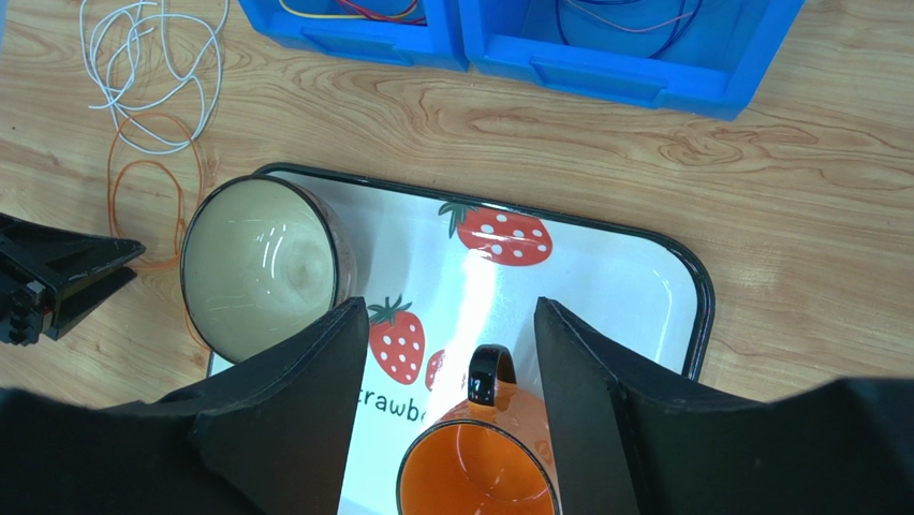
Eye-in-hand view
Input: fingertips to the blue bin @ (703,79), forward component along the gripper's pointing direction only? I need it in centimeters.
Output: 13.1 cm
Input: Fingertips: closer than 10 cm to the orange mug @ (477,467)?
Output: no
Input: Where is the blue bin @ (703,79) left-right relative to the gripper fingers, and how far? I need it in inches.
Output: 4.9 in right
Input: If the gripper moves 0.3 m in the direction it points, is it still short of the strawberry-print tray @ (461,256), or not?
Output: no
